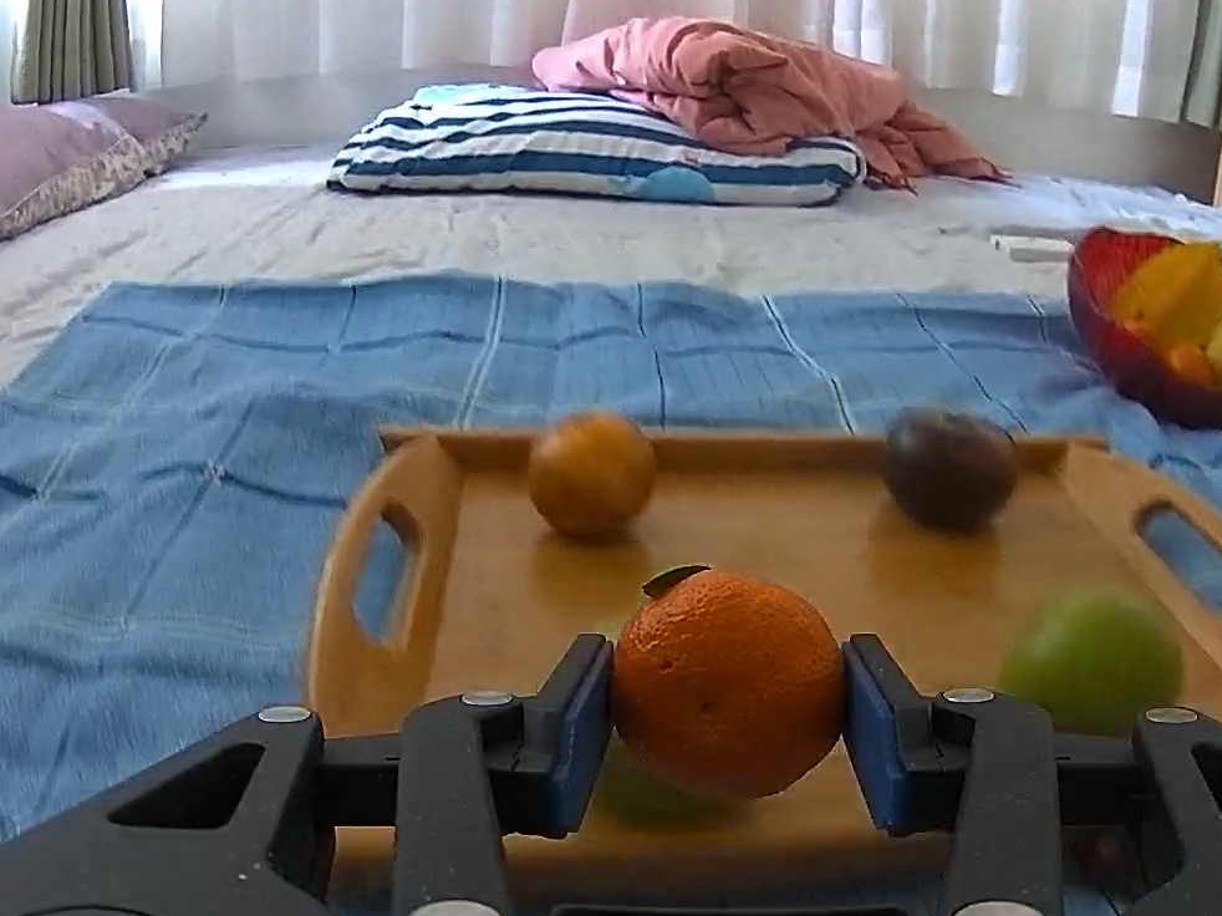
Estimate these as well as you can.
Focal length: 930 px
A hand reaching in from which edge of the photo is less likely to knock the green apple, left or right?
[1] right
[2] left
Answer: 2
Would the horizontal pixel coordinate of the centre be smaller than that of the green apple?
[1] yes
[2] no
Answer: 1
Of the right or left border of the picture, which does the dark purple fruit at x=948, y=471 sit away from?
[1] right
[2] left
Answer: 2
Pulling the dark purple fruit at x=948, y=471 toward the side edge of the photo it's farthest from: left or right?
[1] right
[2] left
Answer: 2
